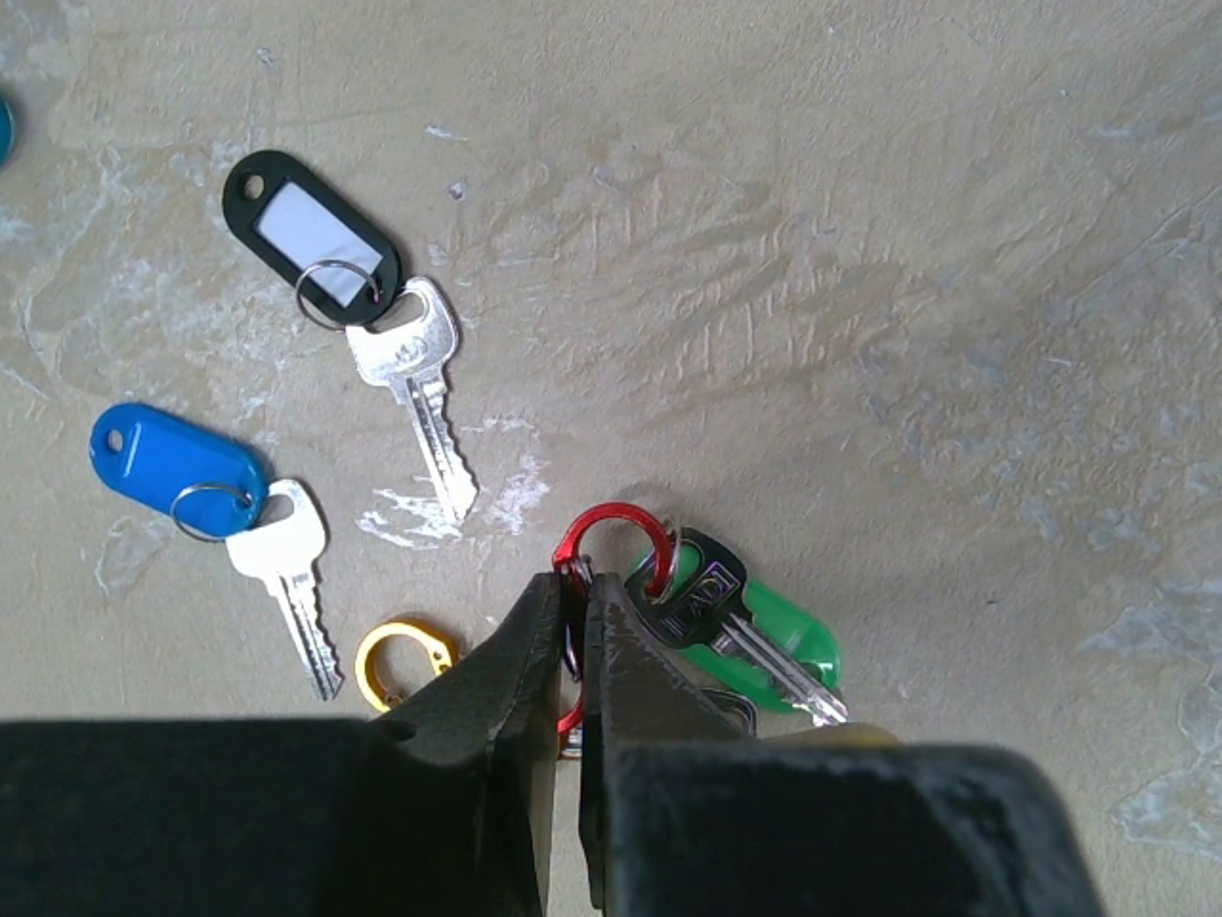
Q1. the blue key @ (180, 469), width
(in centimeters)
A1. 2.1 cm

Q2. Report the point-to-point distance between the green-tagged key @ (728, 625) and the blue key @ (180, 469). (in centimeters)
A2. 13.1 cm

